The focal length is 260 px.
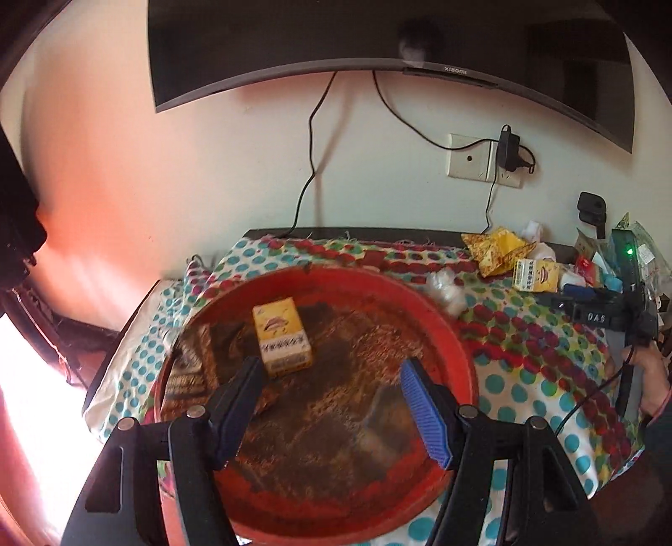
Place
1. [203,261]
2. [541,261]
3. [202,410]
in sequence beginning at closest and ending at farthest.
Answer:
[202,410], [541,261], [203,261]

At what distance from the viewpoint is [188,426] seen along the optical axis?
6.0 cm

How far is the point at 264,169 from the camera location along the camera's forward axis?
45.4 cm

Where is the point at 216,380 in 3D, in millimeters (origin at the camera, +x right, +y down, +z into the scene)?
(-103, 79, 203)

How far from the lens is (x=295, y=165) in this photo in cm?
44.4

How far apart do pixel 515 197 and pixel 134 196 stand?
2.997ft

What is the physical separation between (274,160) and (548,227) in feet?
2.062

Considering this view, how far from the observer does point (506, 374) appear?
240 millimetres

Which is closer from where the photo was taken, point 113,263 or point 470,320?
point 470,320

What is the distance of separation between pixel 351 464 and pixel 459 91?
1.813 feet

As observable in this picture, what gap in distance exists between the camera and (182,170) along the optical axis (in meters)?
0.457

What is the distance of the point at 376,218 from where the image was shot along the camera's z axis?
0.500 metres

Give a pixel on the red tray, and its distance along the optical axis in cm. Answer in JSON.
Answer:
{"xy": [420, 300], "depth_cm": 28.8}

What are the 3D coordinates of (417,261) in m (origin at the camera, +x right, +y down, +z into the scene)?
(0.142, -0.050, 0.411)

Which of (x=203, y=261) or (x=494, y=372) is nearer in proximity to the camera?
(x=494, y=372)

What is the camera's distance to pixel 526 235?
420 mm

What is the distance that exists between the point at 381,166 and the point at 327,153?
0.103 meters

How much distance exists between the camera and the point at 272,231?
20.30 inches
